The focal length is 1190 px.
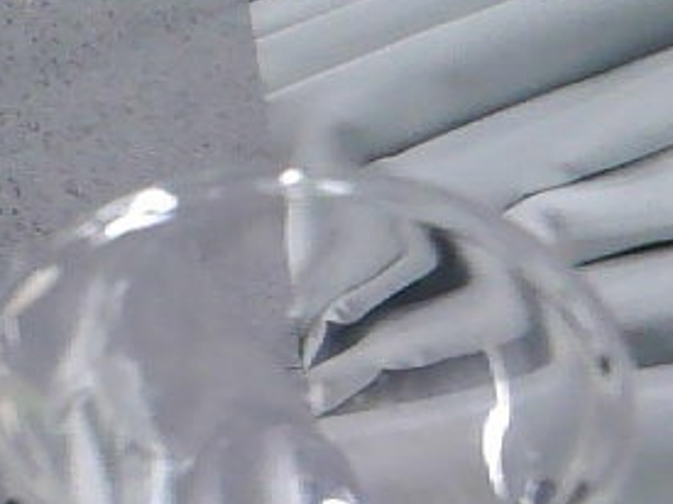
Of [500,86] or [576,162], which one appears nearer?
[576,162]

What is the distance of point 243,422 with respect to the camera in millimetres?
141

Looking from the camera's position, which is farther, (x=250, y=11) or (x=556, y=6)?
(x=250, y=11)

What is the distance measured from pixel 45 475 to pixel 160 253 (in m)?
0.054

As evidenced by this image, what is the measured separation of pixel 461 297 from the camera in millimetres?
192

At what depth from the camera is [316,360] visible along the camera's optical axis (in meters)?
0.158

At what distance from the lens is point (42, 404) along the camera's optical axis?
0.434 feet

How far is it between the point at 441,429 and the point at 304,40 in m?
0.496

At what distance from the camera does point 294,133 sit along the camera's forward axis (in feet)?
2.068

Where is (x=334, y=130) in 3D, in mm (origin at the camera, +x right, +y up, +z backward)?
(-1, 63, -622)

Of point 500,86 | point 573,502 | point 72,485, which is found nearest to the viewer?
point 573,502

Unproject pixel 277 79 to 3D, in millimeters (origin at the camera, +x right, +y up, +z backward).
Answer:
(-31, 92, -639)

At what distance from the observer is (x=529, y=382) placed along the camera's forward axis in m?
0.173

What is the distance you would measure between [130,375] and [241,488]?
18 millimetres

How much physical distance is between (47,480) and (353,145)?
0.507 metres

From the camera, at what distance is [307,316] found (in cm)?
17.9

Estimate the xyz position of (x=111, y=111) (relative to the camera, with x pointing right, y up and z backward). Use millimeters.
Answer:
(-95, 59, -503)

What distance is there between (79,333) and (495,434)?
57 millimetres

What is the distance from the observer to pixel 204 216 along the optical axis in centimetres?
18.8

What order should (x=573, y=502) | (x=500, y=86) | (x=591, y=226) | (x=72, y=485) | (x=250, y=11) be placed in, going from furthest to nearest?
(x=250, y=11), (x=500, y=86), (x=591, y=226), (x=72, y=485), (x=573, y=502)

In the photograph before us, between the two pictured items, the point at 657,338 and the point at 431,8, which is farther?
the point at 431,8

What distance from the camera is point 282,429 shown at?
142 mm

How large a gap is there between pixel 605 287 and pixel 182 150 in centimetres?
20.3
